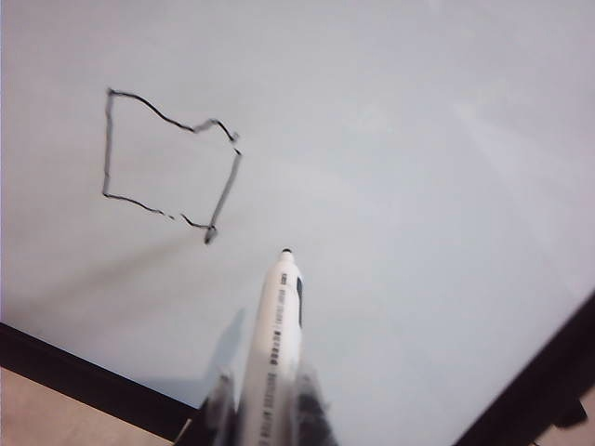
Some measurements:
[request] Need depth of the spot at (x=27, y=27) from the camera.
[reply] 0.269 meters
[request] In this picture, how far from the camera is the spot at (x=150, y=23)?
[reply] 0.252 meters
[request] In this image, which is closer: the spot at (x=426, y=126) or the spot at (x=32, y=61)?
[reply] the spot at (x=426, y=126)
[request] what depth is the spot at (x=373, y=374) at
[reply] 0.330 meters
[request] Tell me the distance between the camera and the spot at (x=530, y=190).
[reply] 0.244 meters
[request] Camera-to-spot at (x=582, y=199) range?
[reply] 0.240 meters
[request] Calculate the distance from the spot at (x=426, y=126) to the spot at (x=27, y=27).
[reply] 0.257 meters
